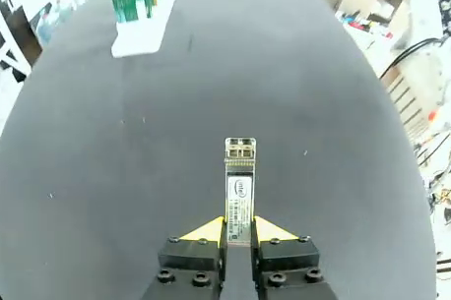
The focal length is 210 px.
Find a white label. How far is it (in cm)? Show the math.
Location: (238, 185)
Endpoints: (226, 210), (251, 210)
Size in pixels = 251 − 226 = 25 px
Actual size ≈ 1.3 cm
Distance = focal length × actual size ÷ size in pixels = 210 × 1.3 ÷ 25 = 10.9 cm
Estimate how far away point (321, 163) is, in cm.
20.9
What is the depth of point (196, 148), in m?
0.203
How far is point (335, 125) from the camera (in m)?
0.237
